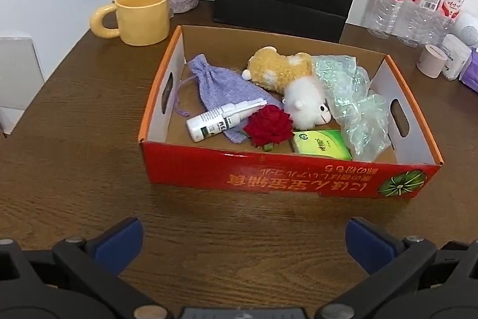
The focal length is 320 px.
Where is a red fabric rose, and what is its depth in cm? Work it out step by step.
Location: (269, 125)
Opposite edges: (250, 140), (288, 114)
Span in pixels = √((288 − 250)² + (140 − 114)²) = 46 px
Actual span ≈ 5.7 cm
Distance from the camera = focal length × actual span ÷ span in pixels = 320 × 5.7 ÷ 46 = 39.7 cm
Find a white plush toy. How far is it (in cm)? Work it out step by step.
Location: (306, 105)
Opposite edges: (296, 79), (312, 127)
Span in pixels = √((312 − 296)² + (127 − 79)²) = 51 px
Actual span ≈ 6.6 cm
Distance from the camera = focal length × actual span ÷ span in pixels = 320 × 6.6 ÷ 51 = 41.4 cm
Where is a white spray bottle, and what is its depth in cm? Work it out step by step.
Location: (224, 122)
Opposite edges: (188, 131), (263, 106)
Span in pixels = √((263 − 188)² + (131 − 106)²) = 79 px
Actual span ≈ 9.6 cm
Distance from the camera = focal length × actual span ÷ span in pixels = 320 × 9.6 ÷ 79 = 38.9 cm
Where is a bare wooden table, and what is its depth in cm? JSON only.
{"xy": [77, 154], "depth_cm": 35.7}
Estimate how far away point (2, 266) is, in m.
0.071
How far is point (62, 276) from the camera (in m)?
0.084
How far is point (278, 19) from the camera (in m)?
0.580
